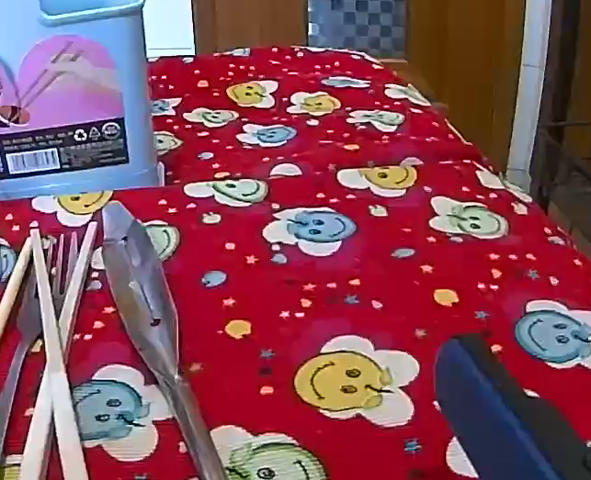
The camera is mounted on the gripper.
Looking at this photo, what's the depth of the red smiley-face cloth at 383,275? Roughly is fine.
Answer:
0.21 metres
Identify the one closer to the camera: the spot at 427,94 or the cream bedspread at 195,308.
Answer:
I can't answer that: there isn't a cream bedspread in the photo.
I'd like to know the distance between the spot at 326,445 and the spot at 425,122. Roughly is fine.
Answer:
0.27 metres
